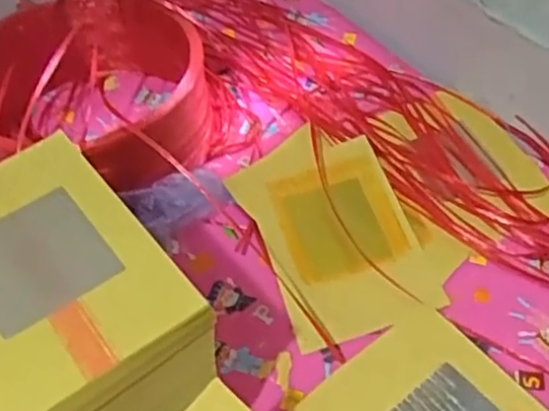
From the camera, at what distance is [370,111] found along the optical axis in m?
0.860

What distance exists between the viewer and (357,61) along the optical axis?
92.0 cm

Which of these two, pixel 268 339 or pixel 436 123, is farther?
pixel 436 123

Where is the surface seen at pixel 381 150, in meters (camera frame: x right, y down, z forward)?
(0.129, -0.066, 0.811)

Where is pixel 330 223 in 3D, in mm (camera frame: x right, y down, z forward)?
(61, 19, 746)

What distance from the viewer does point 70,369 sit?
0.463 m

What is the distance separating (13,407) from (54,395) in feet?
0.083

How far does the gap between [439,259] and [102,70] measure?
51.5 cm

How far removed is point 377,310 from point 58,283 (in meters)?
0.310

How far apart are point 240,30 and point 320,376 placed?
53.7 centimetres

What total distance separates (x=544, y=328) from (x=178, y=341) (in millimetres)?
373

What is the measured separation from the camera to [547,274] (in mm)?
687

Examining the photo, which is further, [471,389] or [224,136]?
[224,136]

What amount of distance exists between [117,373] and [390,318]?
30.1 centimetres

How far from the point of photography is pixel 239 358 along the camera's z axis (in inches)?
26.31

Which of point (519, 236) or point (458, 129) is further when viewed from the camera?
point (458, 129)

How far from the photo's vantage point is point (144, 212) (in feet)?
2.446

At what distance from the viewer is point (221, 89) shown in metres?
0.892

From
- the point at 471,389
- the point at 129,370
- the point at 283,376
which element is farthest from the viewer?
the point at 283,376

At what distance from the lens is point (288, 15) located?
3.254 feet

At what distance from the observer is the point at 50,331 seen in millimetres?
481

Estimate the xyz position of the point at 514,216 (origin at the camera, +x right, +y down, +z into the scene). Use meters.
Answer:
(0.258, 0.012, 0.718)

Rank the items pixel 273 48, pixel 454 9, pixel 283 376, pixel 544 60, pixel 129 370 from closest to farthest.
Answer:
pixel 129 370 < pixel 283 376 < pixel 544 60 < pixel 454 9 < pixel 273 48
